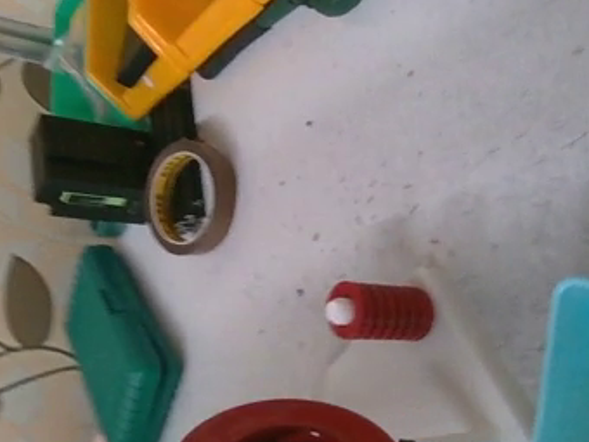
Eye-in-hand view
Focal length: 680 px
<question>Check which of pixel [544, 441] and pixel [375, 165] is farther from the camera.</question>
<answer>pixel [375, 165]</answer>
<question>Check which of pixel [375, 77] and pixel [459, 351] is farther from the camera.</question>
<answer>pixel [375, 77]</answer>
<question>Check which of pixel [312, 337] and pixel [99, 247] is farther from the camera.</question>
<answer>pixel [99, 247]</answer>
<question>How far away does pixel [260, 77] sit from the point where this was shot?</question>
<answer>about 55.2 centimeters</answer>
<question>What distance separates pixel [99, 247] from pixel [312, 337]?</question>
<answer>about 36.6 centimeters</answer>
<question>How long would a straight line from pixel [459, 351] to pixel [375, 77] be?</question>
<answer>about 18.7 centimeters</answer>
